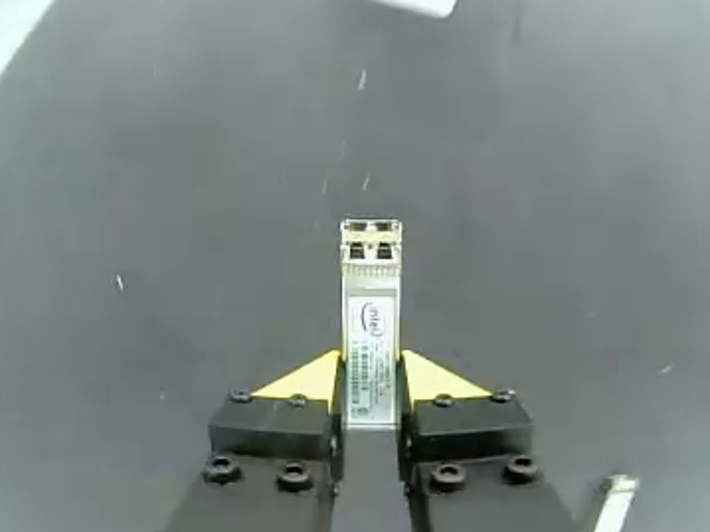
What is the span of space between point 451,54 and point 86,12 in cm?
26.1

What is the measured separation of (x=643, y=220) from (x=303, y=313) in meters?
0.188

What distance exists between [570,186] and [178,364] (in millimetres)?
213

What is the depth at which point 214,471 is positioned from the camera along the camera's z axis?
0.229 feet

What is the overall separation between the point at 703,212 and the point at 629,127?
75 mm

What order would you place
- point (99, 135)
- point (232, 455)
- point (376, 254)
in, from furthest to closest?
point (99, 135) > point (376, 254) > point (232, 455)

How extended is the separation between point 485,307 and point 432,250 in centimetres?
3.7

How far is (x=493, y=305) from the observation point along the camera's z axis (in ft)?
0.607

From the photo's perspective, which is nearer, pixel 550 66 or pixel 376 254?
pixel 376 254

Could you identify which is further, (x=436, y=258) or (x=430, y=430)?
(x=436, y=258)

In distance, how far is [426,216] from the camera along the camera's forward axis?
0.629 ft

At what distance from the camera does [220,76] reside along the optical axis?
0.203 metres

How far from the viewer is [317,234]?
0.190m

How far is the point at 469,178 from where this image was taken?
194 mm

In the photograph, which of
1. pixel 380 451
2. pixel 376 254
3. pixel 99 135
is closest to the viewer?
pixel 376 254

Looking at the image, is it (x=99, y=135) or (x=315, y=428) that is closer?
(x=315, y=428)

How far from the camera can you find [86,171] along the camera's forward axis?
19.4cm

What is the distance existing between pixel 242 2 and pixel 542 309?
244 millimetres

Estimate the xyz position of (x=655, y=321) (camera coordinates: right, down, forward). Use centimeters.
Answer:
(16.1, 3.7, 18.3)

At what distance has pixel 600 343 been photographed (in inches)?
7.15

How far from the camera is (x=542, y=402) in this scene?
0.177 metres

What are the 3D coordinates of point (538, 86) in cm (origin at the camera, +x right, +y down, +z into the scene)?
(10.5, -9.9, 20.3)

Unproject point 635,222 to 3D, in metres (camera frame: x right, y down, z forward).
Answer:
(0.154, -0.018, 0.191)
